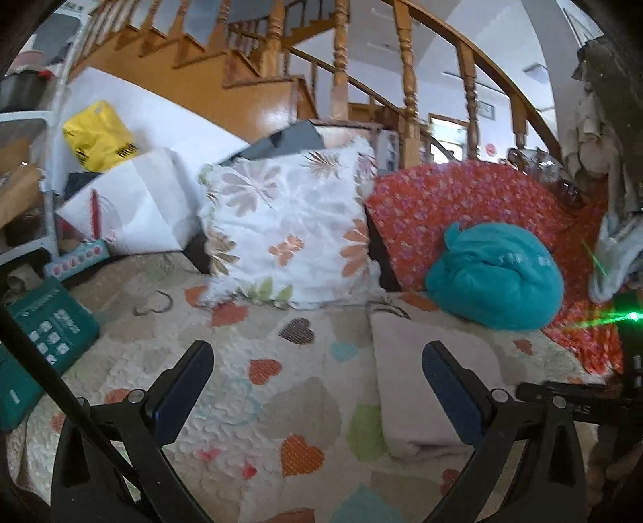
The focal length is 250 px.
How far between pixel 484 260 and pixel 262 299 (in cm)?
51.6

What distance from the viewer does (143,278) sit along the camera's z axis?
0.581m

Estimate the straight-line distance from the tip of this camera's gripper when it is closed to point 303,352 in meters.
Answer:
0.315

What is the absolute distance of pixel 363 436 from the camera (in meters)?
0.259

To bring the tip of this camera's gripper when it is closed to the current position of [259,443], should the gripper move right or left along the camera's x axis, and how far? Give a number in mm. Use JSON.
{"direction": "left", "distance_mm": 73}

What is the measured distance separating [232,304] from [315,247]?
232mm

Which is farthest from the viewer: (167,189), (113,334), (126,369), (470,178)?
(167,189)

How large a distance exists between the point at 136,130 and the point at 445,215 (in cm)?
116.9

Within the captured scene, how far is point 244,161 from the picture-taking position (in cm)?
61.5

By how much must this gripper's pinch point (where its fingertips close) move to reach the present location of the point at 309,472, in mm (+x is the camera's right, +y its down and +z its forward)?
(-10, 194, 81)

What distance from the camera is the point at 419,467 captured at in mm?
205

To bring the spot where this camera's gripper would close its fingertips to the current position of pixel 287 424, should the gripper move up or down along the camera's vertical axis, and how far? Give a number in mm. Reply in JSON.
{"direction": "down", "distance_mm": 169}

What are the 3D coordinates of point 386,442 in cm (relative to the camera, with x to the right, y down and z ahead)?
(8.1, 20.5, 23.4)

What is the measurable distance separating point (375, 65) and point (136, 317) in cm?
457.8

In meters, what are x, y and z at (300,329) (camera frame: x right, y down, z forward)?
(-0.035, 0.119, 0.483)

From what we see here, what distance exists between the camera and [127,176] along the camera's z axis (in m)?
0.509

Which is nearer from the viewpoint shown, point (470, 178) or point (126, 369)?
point (126, 369)

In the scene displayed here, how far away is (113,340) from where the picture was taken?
0.355 meters

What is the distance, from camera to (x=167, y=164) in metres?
0.639

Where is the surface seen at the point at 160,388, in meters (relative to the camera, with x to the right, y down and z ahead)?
(-0.055, 0.041, 0.066)

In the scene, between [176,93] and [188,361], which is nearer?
[188,361]

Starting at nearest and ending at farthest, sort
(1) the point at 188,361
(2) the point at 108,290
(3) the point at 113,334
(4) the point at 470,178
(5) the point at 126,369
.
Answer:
1. (1) the point at 188,361
2. (5) the point at 126,369
3. (3) the point at 113,334
4. (2) the point at 108,290
5. (4) the point at 470,178

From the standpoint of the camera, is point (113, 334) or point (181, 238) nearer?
point (113, 334)

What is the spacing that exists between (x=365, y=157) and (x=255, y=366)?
0.531 metres

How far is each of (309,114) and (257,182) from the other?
0.458 m

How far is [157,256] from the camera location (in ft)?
2.158

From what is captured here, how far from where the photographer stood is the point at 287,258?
1.794 feet
